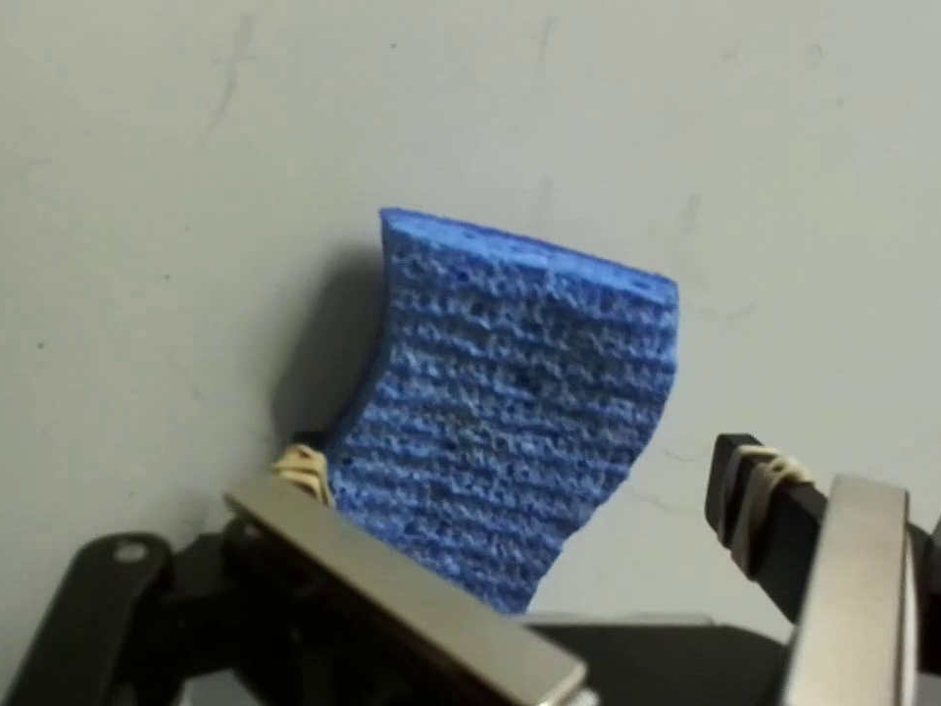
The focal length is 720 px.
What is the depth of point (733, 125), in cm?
16.9
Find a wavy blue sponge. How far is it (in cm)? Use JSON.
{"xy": [487, 437], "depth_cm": 15.4}
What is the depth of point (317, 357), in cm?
16.6
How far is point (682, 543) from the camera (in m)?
0.212
